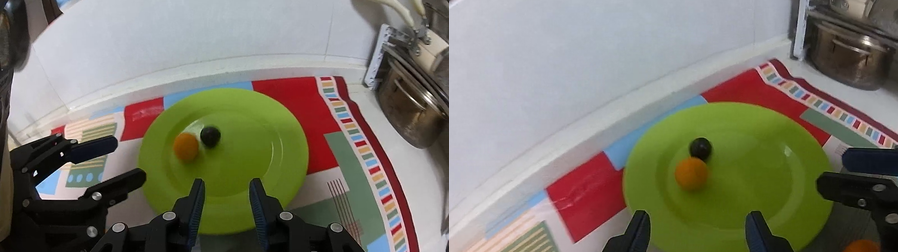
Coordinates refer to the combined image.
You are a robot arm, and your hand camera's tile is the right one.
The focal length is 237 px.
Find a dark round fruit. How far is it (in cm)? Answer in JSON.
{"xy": [700, 147], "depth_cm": 25.3}
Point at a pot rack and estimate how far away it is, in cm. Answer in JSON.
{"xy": [800, 27], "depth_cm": 40.2}
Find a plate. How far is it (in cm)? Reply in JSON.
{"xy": [739, 215], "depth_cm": 21.7}
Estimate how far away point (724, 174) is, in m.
0.251
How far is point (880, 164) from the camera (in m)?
0.130
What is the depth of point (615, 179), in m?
0.251
